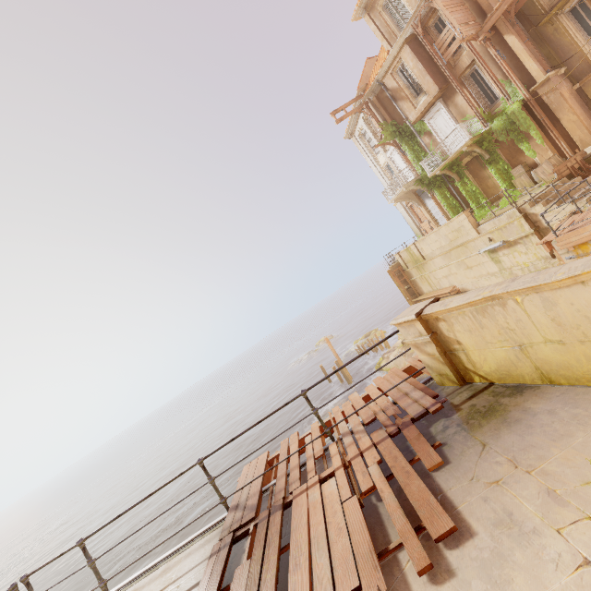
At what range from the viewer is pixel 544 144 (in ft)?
53.3

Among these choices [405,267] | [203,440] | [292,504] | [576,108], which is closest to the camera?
[292,504]

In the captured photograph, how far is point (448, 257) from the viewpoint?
19062mm

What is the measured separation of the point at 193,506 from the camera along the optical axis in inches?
1101

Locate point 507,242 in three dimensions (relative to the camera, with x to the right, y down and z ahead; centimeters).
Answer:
(1062, -266, 1481)

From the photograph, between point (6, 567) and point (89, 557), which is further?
point (6, 567)

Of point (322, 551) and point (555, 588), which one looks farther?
point (322, 551)

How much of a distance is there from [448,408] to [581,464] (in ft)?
5.44

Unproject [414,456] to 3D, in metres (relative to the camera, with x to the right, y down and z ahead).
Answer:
(1.37, 1.86, 3.41)

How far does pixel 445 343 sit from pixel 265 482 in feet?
12.3

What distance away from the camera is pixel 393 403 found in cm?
481

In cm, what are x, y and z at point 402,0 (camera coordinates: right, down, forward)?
(671, -1855, 1858)

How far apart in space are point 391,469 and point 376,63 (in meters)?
27.6

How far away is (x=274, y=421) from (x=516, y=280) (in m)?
38.4

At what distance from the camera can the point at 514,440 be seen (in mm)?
2773

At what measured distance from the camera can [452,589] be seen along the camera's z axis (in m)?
1.98

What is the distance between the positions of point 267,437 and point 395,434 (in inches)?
1311

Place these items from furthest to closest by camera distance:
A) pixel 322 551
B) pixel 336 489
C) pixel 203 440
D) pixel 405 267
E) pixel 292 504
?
pixel 203 440 > pixel 405 267 > pixel 292 504 > pixel 336 489 > pixel 322 551

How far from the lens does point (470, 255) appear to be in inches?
679

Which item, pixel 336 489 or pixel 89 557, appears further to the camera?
pixel 89 557

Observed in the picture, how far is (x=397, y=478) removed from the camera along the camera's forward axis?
3.10m

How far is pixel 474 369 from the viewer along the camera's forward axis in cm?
393

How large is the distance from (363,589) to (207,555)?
9.56ft
